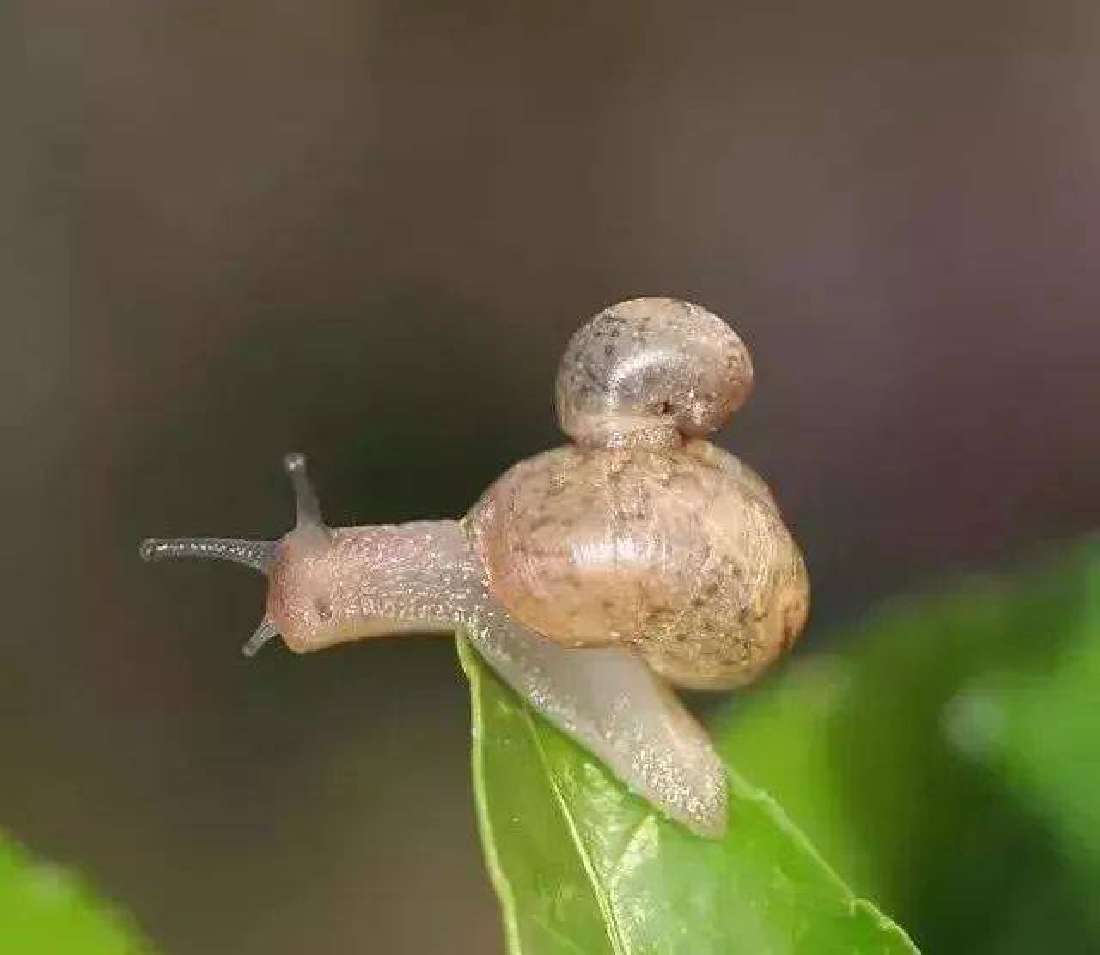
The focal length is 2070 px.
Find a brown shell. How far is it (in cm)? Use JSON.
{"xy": [647, 557], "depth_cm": 7.1}
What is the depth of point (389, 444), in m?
0.105
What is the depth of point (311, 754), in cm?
10.5
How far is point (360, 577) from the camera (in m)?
0.080
